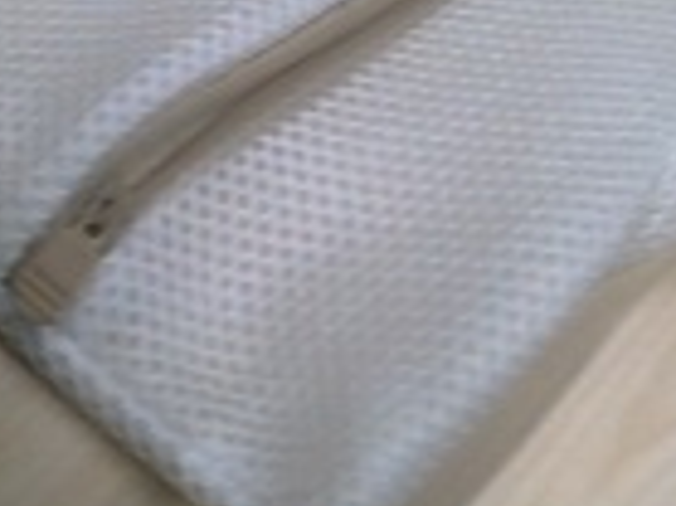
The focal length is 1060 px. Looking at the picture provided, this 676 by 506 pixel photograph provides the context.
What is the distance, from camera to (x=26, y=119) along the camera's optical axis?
197mm

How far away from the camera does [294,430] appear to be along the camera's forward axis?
18.6 centimetres

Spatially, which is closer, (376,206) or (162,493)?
(162,493)

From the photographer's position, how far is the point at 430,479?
0.627 feet

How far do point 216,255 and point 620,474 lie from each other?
0.272ft

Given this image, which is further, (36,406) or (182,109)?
(182,109)

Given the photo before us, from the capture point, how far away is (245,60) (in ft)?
0.699

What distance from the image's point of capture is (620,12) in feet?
0.778

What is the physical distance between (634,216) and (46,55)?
121mm

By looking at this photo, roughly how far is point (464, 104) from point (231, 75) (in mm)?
48

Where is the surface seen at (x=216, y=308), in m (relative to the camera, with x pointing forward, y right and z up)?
(0.193, -0.023, -0.010)

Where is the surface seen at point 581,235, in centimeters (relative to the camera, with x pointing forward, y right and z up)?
(21.3, 4.6, 0.3)

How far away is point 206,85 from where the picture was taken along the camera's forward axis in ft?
0.690

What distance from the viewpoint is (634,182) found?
22.1 centimetres

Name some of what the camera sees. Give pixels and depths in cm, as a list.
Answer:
- beige zipper [362, 12]: 22.3 cm

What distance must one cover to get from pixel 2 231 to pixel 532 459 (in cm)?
10.5

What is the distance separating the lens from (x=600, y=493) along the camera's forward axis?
7.81 inches
